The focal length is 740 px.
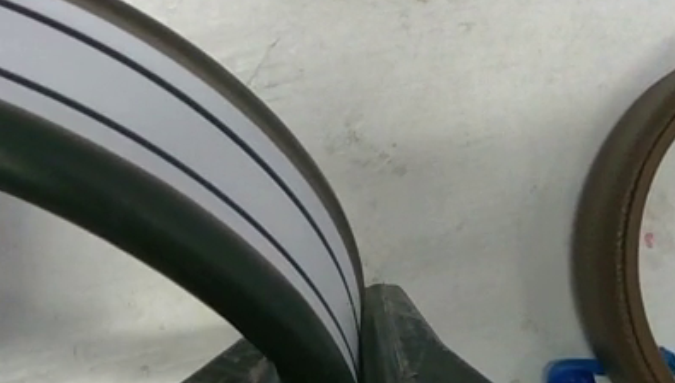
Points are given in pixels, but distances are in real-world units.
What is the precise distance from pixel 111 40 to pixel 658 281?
0.226 metres

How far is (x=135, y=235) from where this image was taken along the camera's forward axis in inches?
3.04

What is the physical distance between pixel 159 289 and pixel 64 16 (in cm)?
16.2

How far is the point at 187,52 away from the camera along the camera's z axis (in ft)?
0.334

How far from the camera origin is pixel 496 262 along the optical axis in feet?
0.829

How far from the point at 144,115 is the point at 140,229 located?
0.053 ft

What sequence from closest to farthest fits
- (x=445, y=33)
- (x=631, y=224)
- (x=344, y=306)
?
(x=344, y=306) → (x=631, y=224) → (x=445, y=33)

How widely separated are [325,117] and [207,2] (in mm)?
52

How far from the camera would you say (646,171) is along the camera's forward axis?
22.3 cm

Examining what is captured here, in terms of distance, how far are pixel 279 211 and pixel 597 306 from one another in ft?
0.559

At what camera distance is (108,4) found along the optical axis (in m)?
0.096

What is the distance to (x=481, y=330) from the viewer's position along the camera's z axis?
0.830ft

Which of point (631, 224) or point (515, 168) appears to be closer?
point (631, 224)

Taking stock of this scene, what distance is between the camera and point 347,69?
0.244m

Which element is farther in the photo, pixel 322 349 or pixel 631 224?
pixel 631 224

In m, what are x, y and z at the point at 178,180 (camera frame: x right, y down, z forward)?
(-0.018, -0.001, 0.084)

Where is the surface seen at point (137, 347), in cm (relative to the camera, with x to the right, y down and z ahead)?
(-6.4, 5.0, 23.9)

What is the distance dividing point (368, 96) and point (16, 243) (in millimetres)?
121

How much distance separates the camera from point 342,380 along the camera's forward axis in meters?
0.093

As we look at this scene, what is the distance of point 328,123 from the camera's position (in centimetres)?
24.4

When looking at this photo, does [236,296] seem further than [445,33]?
No

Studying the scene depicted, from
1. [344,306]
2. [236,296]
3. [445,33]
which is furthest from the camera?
[445,33]

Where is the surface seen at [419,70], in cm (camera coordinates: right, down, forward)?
(2.7, -4.0, 24.7)
